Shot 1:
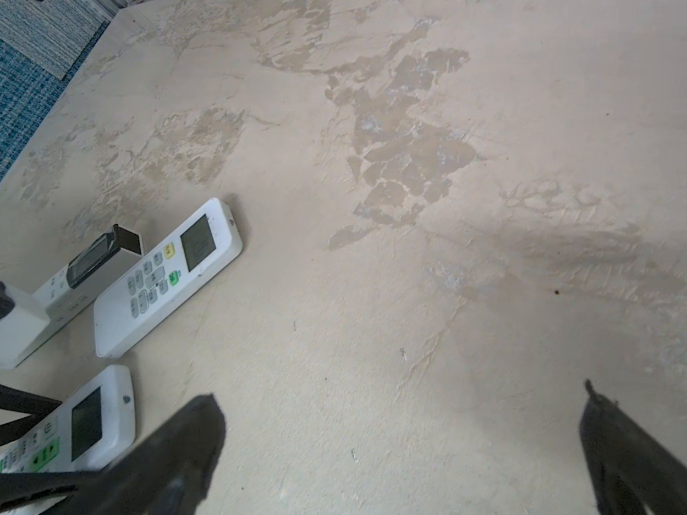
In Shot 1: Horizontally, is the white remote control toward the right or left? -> left
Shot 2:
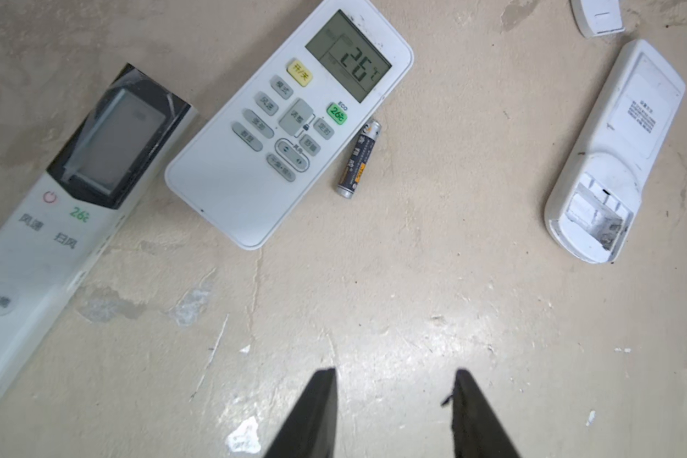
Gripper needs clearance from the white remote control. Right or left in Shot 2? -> left
